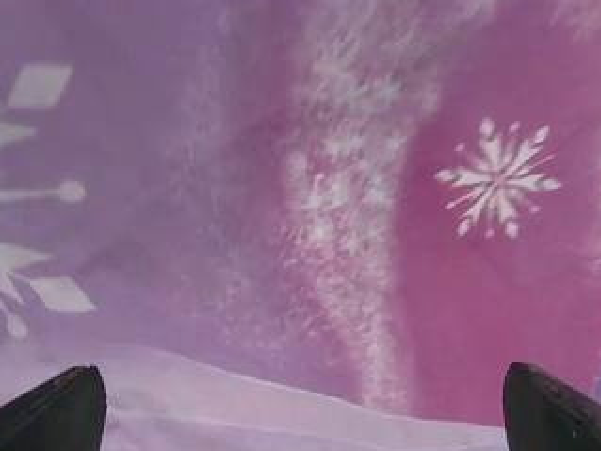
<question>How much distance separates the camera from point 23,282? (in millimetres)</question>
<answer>Point 23,282 sits about 221 mm away.</answer>
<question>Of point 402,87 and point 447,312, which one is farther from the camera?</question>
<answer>Point 447,312 is more distant.</answer>
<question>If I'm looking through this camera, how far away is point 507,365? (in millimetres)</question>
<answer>Around 273 mm.</answer>
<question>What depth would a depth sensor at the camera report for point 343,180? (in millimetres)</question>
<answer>Roughly 229 mm from the viewpoint.</answer>
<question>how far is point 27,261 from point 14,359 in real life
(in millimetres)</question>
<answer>Straight line: 36 mm.</answer>
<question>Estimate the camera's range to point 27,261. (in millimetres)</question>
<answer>Approximately 219 mm.</answer>
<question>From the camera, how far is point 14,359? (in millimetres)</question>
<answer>It's about 231 mm away.</answer>
